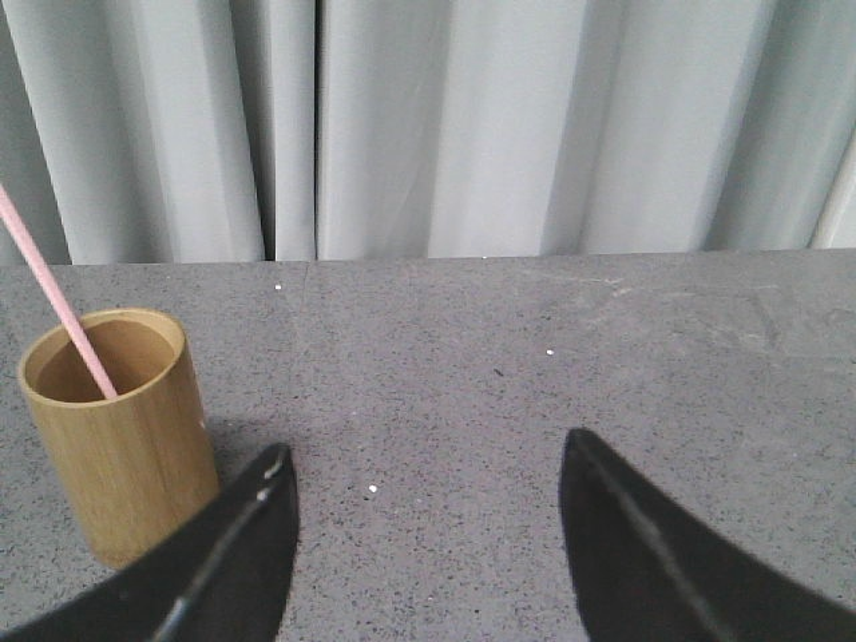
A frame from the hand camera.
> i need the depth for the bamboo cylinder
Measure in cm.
32.6
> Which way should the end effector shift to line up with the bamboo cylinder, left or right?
left
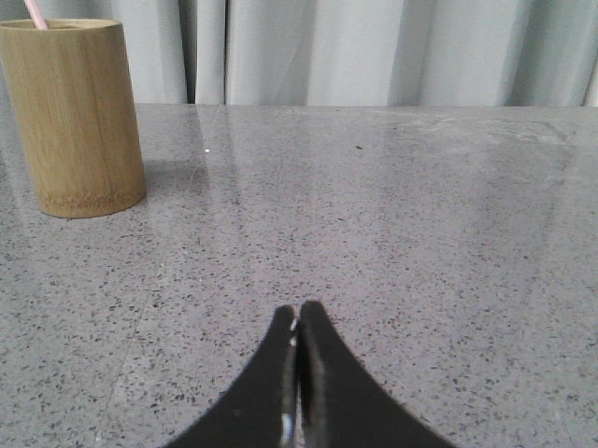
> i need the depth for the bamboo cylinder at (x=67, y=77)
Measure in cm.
28.6
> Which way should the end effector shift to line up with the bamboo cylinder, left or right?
left
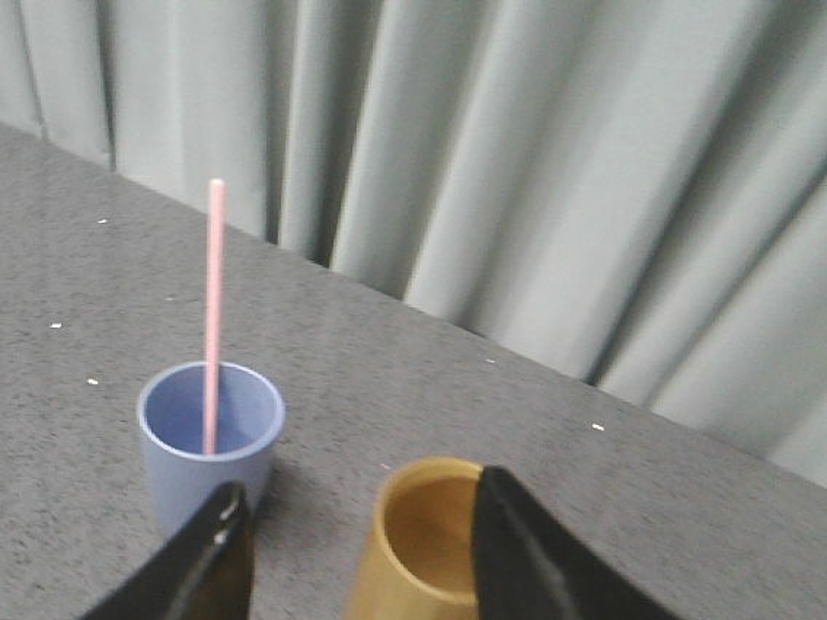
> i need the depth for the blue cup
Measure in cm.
38.0
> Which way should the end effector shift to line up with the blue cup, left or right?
left
